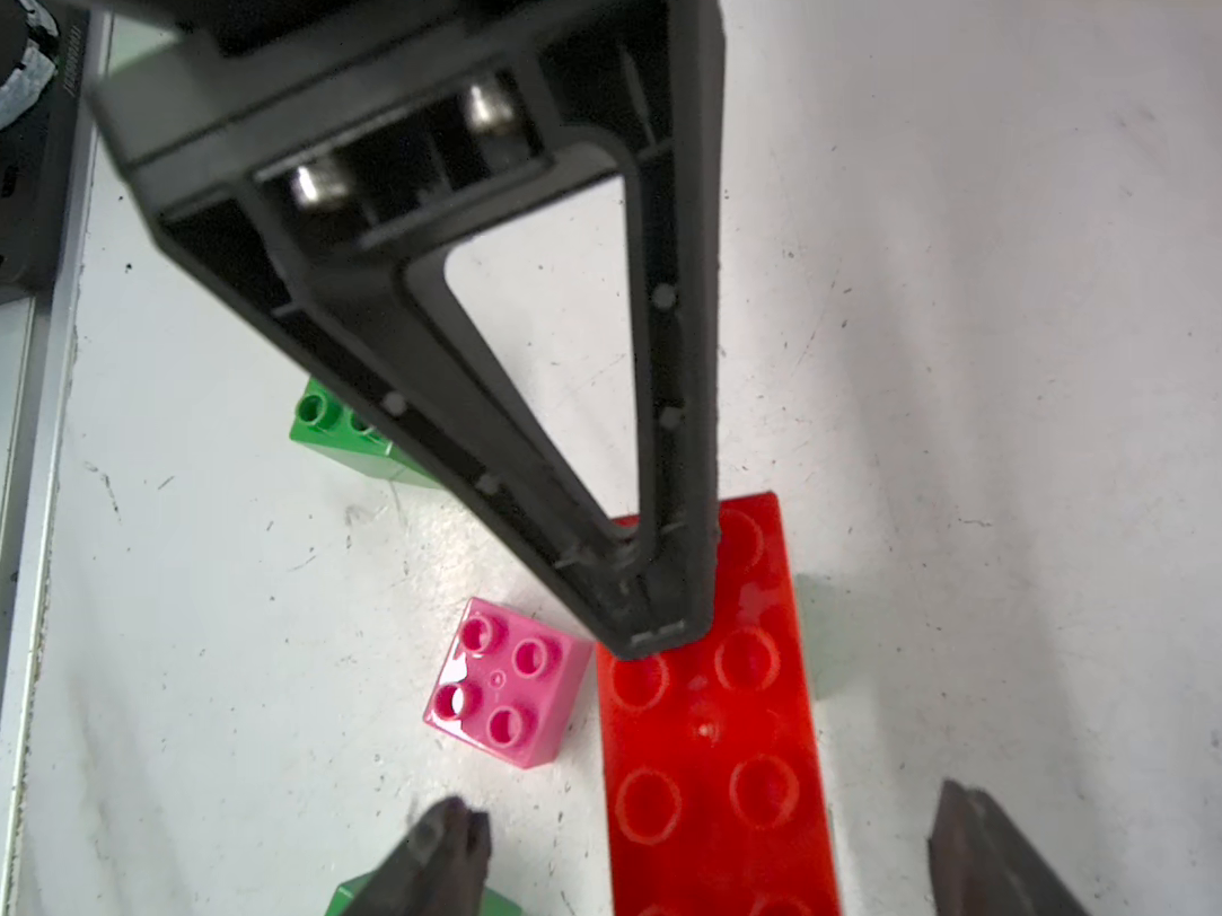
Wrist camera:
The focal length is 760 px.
- the small pink studded plastic cube - width: 35mm.
- depth reading for the small pink studded plastic cube: 194mm.
